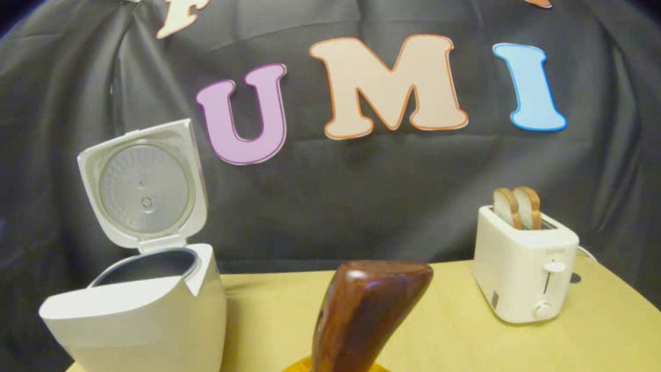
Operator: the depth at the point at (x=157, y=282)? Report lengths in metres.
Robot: Roughly 0.243 m
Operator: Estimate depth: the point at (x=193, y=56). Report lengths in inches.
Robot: Roughly 28.8 in
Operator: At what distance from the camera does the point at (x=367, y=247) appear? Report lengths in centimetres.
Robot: Roughly 73.8 cm
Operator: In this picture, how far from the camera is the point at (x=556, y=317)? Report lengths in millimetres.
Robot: Roughly 317 mm
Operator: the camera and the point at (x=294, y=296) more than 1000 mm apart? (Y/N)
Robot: N
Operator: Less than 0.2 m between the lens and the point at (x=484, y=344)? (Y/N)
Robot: N
